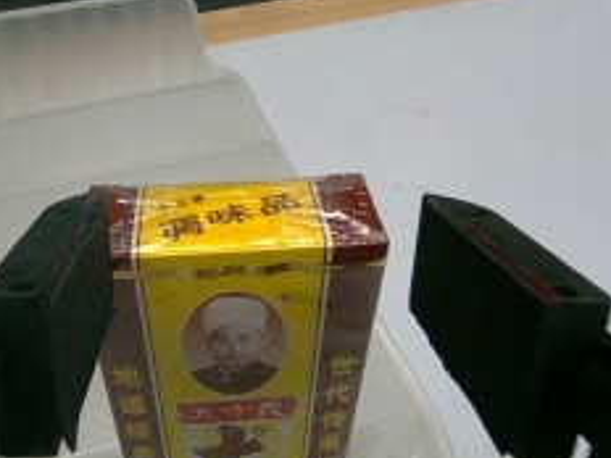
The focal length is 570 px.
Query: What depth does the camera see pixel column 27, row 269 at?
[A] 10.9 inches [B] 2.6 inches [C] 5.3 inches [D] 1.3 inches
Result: [B]
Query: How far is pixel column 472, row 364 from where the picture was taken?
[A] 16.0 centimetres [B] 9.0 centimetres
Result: [B]
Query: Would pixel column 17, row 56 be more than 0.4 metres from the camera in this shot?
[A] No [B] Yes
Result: [A]
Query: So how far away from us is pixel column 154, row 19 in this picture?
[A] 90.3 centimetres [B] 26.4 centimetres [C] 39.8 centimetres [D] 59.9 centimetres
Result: [B]
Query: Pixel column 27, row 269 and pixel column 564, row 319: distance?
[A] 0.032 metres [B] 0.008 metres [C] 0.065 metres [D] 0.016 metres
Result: [C]
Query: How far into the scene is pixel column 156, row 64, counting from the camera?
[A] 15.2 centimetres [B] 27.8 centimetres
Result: [B]
